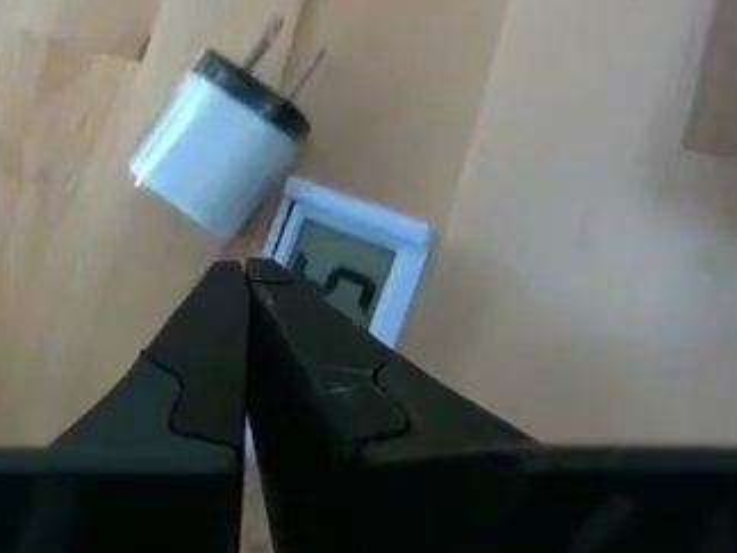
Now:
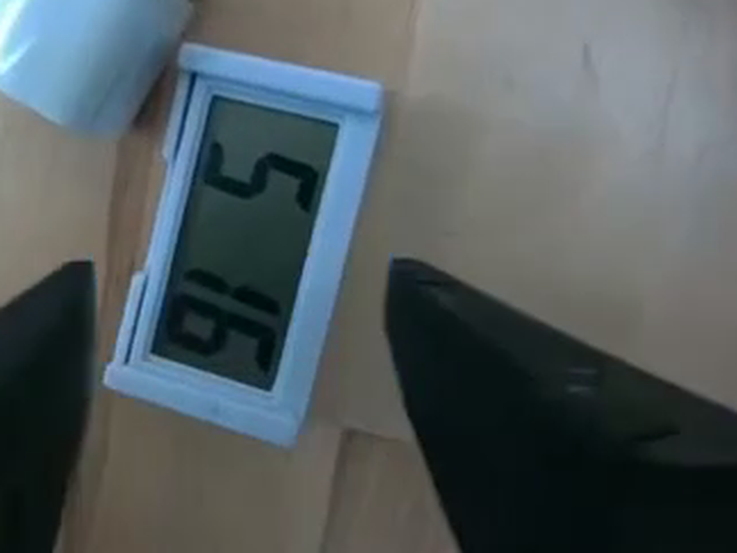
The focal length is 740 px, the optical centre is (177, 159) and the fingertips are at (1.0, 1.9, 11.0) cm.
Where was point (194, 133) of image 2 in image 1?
[288, 243]
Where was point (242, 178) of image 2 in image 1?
[319, 282]
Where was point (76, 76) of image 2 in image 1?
[214, 190]
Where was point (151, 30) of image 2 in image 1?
[270, 164]
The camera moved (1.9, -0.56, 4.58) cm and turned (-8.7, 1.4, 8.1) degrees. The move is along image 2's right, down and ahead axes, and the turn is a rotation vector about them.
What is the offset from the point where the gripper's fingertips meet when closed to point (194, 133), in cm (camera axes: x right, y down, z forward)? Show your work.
Match in image 1: (288, 243)
Lens distortion: small
Without the rotation = (288, 243) rotated by (8.7, -1.4, -8.1) degrees = (272, 115)
Disparity in x = 272 - 194 = 78 px
Pixels from centre = 272 - 177 = 95 px
Depth = (focal length × move right - pixels from centre × move ahead) / disparity = (740 × 1.9 - 95 × 4.58) / 78 = (1406 - 435.1) / 78 = 970.9 / 78 = 12.4 cm
Right of the camera = (x - centre x) × depth / focal length = (194 - 177) × 12.4 / 740 = 0.3 cm
Down from the camera = (y - centre y) × depth / focal length = (133 - 159) × 12.4 / 740 = -0.4 cm
From the fingertips = (right, down, depth) - fingertips = (0.3, -0.4, 12.4) - (1.0, 1.9, 11.0) = (-0.7, -2.3, 1.4) cm
If I closed now, would that point be between the fingertips? no
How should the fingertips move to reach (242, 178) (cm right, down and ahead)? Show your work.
Match in image 1: (319, 282)
Lens distortion: small
Without the rotation = (319, 282) rotated by (8.7, -1.4, -8.1) degrees = (307, 149)
Disparity in x = 307 - 242 = 65 px
Pixels from centre = 307 - 177 = 130 px
Depth = (focal length × move right - pixels from centre × move ahead) / disparity = (740 × 1.9 - 130 × 4.58) / 65 = (1406 - 595.4) / 65 = 810.6 / 65 = 12.5 cm
Right of the camera = (x - centre x) × depth / focal length = (242 - 177) × 12.5 / 740 = 1.1 cm
Down from the camera = (y - centre y) × depth / focal length = (178 - 159) × 12.5 / 740 = 0.3 cm
From the fingertips = (right, down, depth) - fingertips = (1.1, 0.3, 12.5) - (1.0, 1.9, 11.0) = (0.1, -1.6, 1.5) cm
If I closed now, would that point be between the fingertips? no
